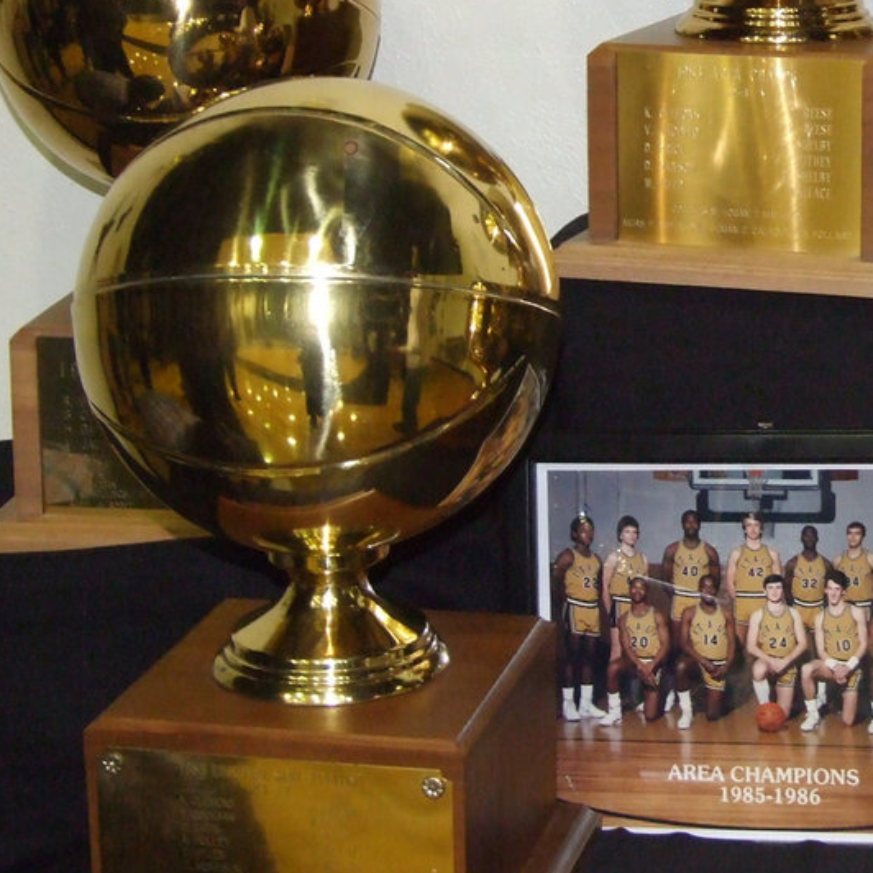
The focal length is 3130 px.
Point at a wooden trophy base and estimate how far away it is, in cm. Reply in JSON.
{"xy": [329, 832], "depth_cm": 157.1}
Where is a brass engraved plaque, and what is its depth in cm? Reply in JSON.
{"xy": [276, 847], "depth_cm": 157.8}
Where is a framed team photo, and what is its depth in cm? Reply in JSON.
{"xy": [786, 632], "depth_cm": 173.3}
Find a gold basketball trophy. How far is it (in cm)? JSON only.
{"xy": [322, 448], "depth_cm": 150.6}
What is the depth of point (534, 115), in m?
2.04
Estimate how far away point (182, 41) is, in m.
1.72
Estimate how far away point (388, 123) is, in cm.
154.3
